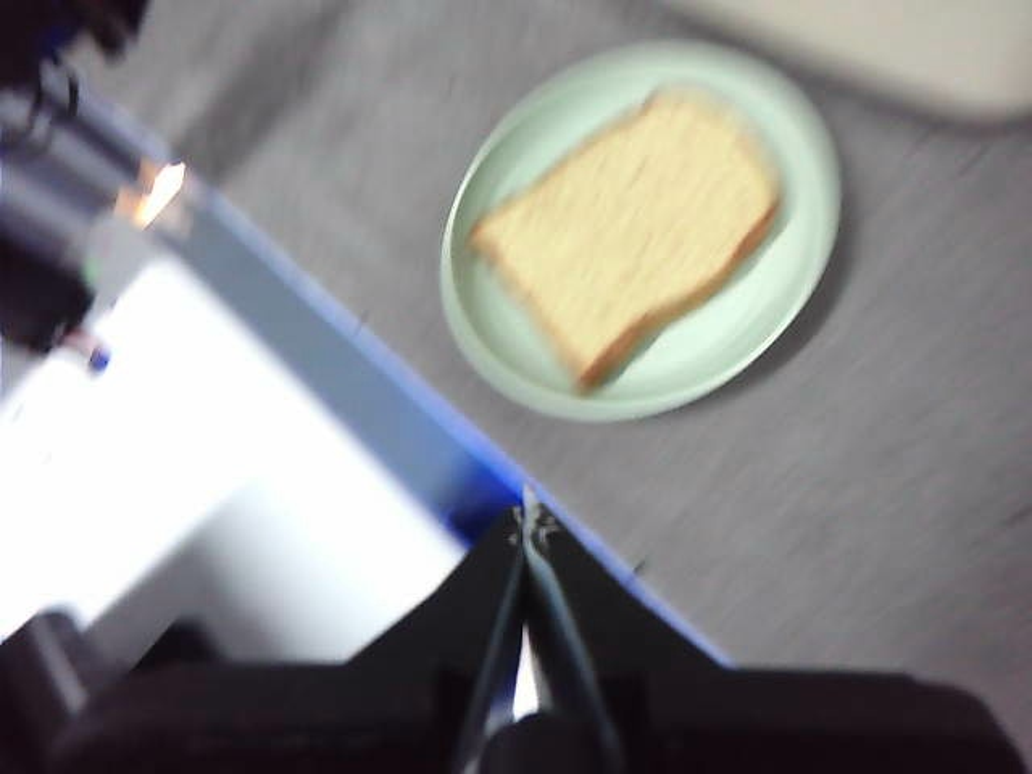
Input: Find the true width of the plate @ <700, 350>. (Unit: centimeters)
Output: Roughly 22.7 centimeters.
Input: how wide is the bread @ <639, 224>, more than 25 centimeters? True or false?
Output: false
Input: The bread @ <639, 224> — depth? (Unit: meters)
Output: About 0.377 meters from the camera.
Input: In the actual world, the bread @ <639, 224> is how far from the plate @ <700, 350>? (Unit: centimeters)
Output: Close to 7.3 centimeters.
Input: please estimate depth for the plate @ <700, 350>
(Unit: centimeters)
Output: Roughly 36.4 centimeters from the viewpoint.
